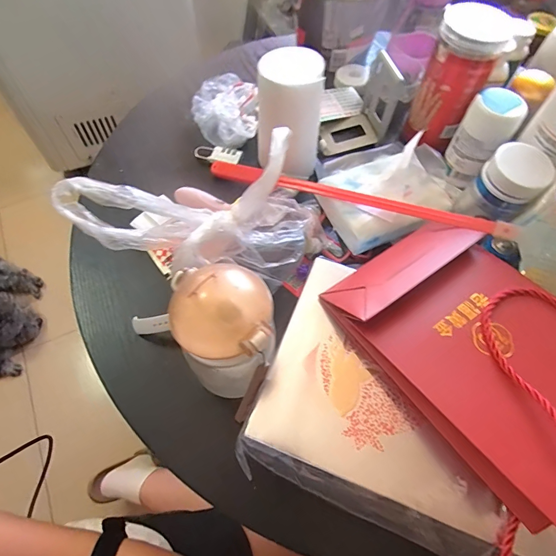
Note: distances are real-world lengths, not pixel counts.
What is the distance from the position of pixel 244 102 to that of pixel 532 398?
18.17 inches

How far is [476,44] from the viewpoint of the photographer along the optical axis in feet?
1.342

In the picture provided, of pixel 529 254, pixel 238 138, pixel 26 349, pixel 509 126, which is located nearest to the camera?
pixel 529 254

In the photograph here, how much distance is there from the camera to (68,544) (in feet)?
1.052

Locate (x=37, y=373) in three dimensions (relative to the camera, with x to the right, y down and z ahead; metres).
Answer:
(-0.670, 0.265, 1.028)

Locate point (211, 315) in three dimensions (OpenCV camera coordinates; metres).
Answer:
(-0.045, 0.025, 0.249)

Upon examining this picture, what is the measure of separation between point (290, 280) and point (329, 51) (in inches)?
15.53

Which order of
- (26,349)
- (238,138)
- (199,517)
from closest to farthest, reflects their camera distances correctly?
(238,138), (199,517), (26,349)

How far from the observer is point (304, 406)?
0.289 metres

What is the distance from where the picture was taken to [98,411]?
3.092ft

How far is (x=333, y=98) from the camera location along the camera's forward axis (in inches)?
21.10

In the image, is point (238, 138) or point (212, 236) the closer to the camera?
point (212, 236)

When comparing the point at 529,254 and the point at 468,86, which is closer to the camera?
the point at 529,254

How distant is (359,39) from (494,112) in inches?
11.22

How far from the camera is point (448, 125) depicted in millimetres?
475

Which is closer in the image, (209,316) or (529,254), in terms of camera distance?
(209,316)

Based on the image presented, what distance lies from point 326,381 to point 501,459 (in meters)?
0.129

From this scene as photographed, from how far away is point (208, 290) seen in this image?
25.1 centimetres

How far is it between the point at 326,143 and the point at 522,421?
1.263ft

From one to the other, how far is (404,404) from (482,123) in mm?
315

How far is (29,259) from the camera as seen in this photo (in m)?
1.566

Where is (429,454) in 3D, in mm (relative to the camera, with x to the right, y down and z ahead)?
(112, 130, 273)

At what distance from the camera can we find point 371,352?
1.011 feet
